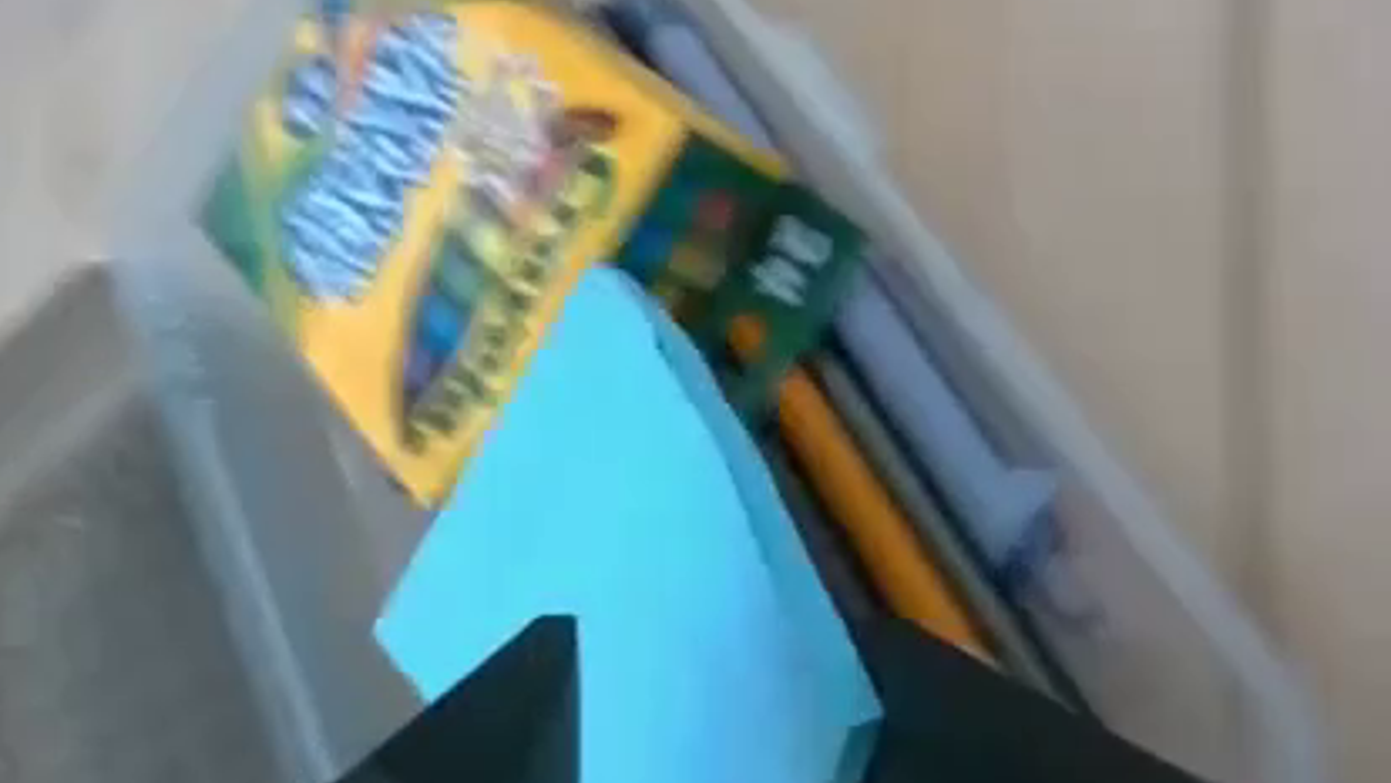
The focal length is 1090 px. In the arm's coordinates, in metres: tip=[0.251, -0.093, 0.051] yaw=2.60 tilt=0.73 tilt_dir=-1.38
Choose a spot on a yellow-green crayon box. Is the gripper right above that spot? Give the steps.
Yellow-green crayon box: pixel (472, 156)
Going straight down, the gripper lands at: (822, 670)
Error right in the image: about -0.051 m
Error up in the image: about 0.077 m
Image right, in the arm's axes = (cos(yaw), sin(yaw)) = (cos(2.60), sin(2.60)) = (-0.857, 0.516)
Image up, in the arm's axes = (-sin(yaw), cos(yaw)) = (-0.516, -0.857)
Move = error right * image right + error up * image up = -0.051 * (-0.857, 0.516) + 0.077 * (-0.516, -0.857) = (0.004, -0.092) m
Goal = tip + move = (0.251, -0.093) + (0.004, -0.092) = (0.255, -0.185) m
Distance to move = sqrt(0.004^2 + (-0.092)^2) = 0.092 m
Lined up (within 0.02 m)? 0.092 >= 0.02, so no
